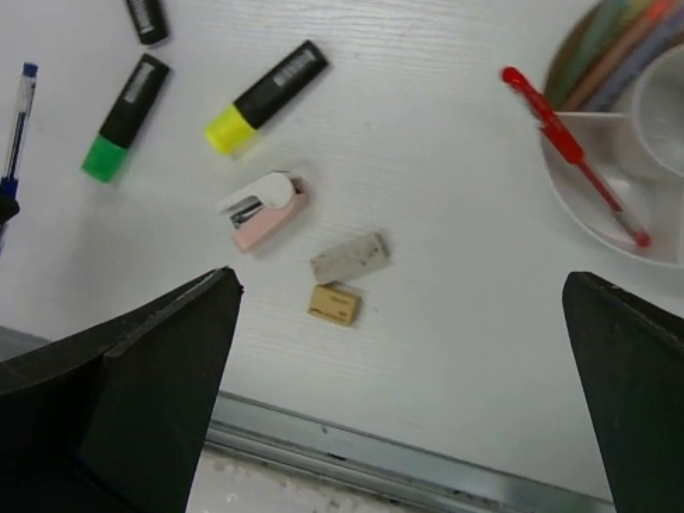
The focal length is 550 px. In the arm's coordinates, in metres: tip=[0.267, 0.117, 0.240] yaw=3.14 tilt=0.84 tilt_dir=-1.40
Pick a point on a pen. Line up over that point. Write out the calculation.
Pen: pixel (32, 73)
Where the gripper would land: (470, 223)
Offset right in the picture: about -0.343 m
Offset up in the picture: about 0.119 m
Picture right, in the arm's axes = (cos(yaw), sin(yaw)) = (cos(3.14), sin(3.14)) = (-1.000, 0.002)
Picture up, in the arm's axes = (-sin(yaw), cos(yaw)) = (-0.002, -1.000)
Move = offset right * picture right + offset up * picture up = -0.343 * (-1.000, 0.002) + 0.119 * (-0.002, -1.000) = (0.343, -0.120) m
Goal = tip + move = (0.267, 0.117) + (0.343, -0.120) = (0.610, -0.003) m
Length of the move = sqrt(0.343^2 + (-0.120)^2) = 0.363 m
Lined up to begin with (within 0.02 m)? 0.363 >= 0.02, so no
